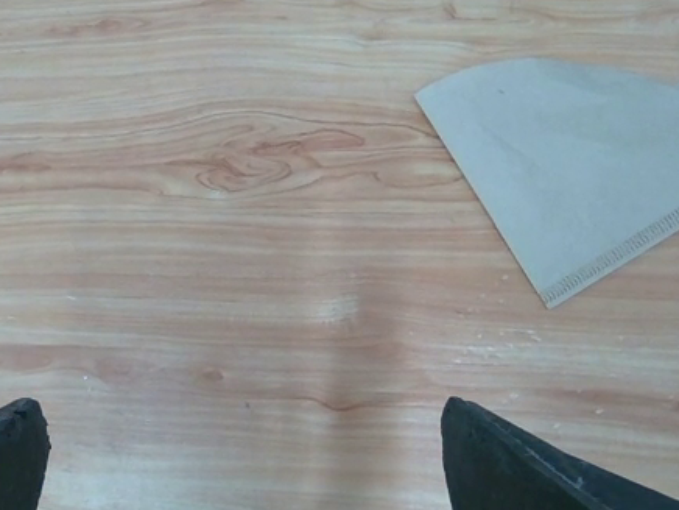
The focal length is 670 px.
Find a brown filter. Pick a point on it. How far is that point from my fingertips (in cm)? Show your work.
Where the fingertips would meet: pixel (217, 416), depth ≈ 14.9 cm
Brown filter: pixel (587, 167), depth ≈ 30.3 cm
Ahead = object depth - fingertip depth = 30.3 - 14.9 = 15.4 cm
Right of the fingertips ≈ 16.3 cm
Down from the fingertips ≈ -9.4 cm
Distance = √(ahead² + right² + down²) = √(15.4² + 16.3² + (-9.4)²) = 24.3 cm
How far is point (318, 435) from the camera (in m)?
0.31
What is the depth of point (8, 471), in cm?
12.6
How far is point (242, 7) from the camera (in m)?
0.34
